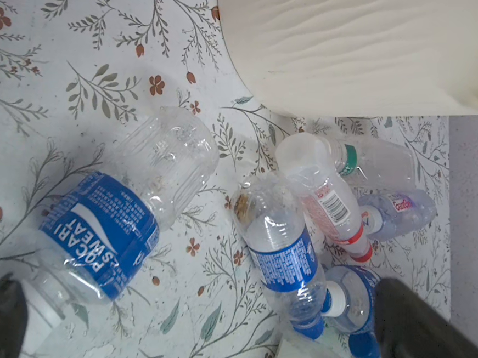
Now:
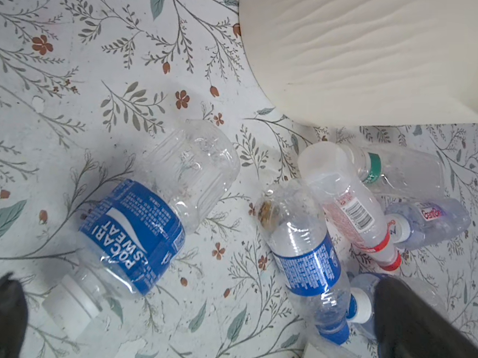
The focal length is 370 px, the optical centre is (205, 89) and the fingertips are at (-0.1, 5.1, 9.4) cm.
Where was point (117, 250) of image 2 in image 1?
[83, 251]
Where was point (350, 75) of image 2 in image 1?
[335, 63]
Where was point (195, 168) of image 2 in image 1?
[170, 160]
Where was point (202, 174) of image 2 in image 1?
[178, 166]
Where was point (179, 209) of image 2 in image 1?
[154, 204]
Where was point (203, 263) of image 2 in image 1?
[177, 260]
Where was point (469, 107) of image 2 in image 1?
[454, 98]
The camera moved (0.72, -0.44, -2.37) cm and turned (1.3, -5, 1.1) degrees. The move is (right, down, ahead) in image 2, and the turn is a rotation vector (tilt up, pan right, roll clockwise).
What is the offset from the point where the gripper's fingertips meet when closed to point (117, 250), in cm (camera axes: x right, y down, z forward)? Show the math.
Same point in image 1: (83, 251)
Lens distortion: small
With the camera's turn undone = (83, 251) rotated by (-1.3, 5, -1.1) degrees = (120, 259)
Shift in y = 259 - 250 = 9 px, too small to triangulate
Depth ≈ 23.2 cm
Right of the camera ≈ -5.5 cm
Down from the camera ≈ 9.4 cm
From the fingertips = (right, down, depth) - fingertips = (-5.5, 9.4, 23.2) - (-0.1, 5.1, 9.4) = (-5.4, 4.3, 13.8) cm
Would the fingertips close on that exact spot? no
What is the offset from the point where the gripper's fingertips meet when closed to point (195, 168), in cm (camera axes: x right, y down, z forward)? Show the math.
Same point in image 1: (170, 160)
Lens distortion: small
With the camera's turn undone = (170, 160) rotated by (-1.3, 5, -1.1) degrees = (204, 169)
Shift in x = 204 - 195 = 9 px, too small to triangulate
Depth ≈ 31.8 cm
Right of the camera ≈ -0.9 cm
Down from the camera ≈ 6.4 cm
From the fingertips = (right, down, depth) - fingertips = (-0.9, 6.4, 31.8) - (-0.1, 5.1, 9.4) = (-0.8, 1.3, 22.4) cm
Would the fingertips close on that exact spot? no
